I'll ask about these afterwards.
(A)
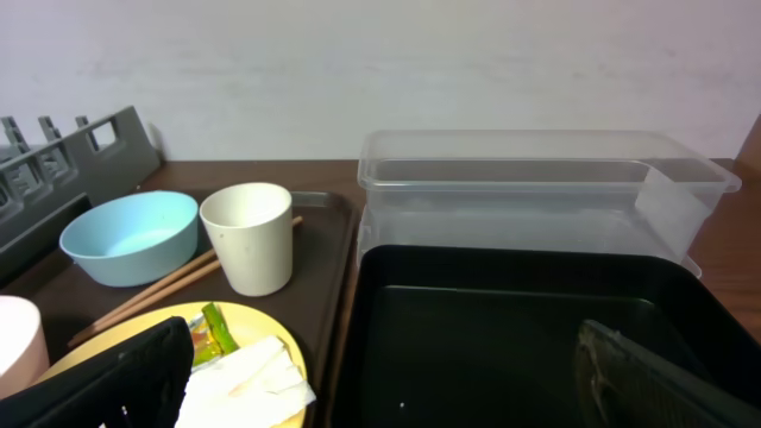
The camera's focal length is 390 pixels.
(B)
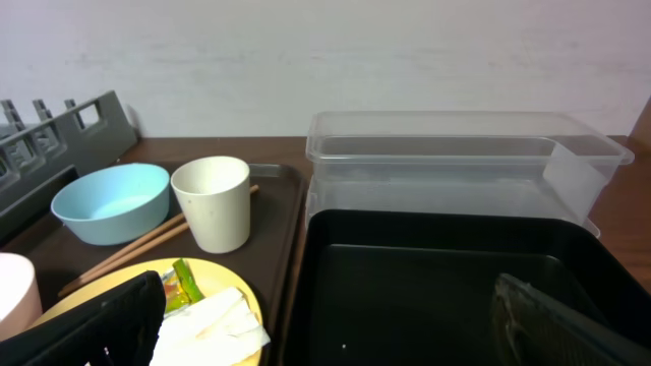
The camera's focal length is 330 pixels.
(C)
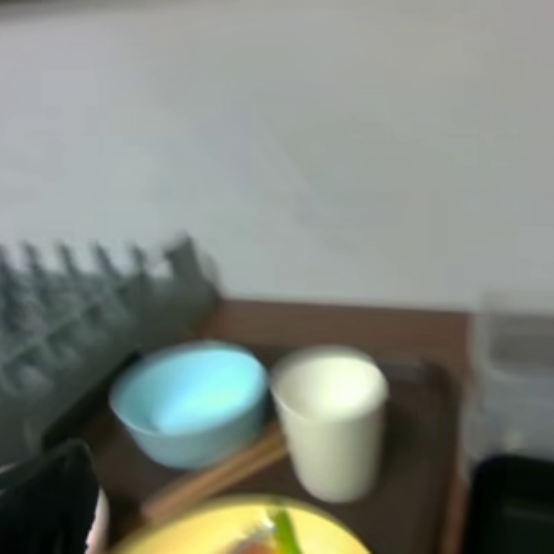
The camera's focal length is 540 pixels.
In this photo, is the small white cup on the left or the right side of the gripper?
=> left
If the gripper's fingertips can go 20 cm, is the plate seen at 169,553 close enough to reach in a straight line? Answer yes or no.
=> no
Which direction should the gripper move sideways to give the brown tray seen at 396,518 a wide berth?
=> left
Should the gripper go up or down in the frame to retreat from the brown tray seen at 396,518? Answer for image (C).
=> up
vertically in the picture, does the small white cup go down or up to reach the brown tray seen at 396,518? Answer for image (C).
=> down
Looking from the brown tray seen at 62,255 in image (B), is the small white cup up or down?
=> up
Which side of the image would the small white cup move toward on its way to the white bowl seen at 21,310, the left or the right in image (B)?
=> left
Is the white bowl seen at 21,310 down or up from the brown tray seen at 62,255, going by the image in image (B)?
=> down
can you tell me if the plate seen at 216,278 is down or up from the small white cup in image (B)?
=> down
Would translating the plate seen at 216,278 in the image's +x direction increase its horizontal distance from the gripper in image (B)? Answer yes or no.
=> no
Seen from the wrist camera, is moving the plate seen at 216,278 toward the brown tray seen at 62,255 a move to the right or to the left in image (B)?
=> left
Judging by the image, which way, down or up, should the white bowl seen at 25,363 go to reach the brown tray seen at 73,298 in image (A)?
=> up
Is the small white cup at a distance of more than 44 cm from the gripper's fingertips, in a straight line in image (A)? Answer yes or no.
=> no
